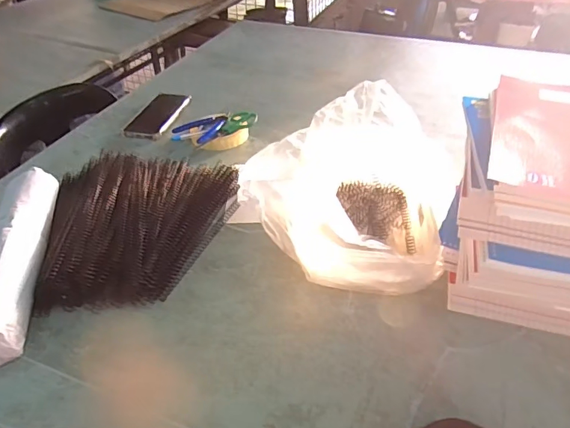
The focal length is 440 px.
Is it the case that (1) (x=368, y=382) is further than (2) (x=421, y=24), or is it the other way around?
(2) (x=421, y=24)

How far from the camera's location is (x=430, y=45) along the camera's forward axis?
121.4 cm

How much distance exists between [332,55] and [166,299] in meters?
0.872

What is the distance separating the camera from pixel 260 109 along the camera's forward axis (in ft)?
3.100

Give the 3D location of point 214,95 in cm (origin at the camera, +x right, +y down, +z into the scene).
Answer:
(-16.2, -27.2, 100.0)

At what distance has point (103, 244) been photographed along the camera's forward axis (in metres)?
0.547

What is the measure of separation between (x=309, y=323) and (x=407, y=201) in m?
0.279

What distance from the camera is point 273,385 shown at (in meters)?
0.451

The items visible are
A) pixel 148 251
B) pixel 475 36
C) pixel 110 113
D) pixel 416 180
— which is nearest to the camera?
pixel 148 251

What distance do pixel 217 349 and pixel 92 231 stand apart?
231 millimetres

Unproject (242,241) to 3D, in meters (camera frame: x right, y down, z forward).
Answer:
(-0.061, 0.040, 0.621)

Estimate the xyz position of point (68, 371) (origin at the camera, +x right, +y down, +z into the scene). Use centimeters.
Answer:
(-23.8, 17.2, 47.9)

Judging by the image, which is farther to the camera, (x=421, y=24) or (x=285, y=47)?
(x=421, y=24)

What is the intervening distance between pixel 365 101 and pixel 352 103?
2.0cm

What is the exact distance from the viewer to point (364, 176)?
688mm

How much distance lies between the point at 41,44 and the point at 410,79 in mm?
1567

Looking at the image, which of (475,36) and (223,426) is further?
(475,36)

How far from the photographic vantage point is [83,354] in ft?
1.622

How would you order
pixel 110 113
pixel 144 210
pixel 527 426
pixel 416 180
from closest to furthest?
pixel 527 426 < pixel 144 210 < pixel 416 180 < pixel 110 113

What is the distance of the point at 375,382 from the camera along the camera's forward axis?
45.3 centimetres

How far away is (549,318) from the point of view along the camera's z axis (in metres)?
0.466

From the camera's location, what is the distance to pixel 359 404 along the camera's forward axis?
0.434 m

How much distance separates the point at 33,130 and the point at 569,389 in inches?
46.63
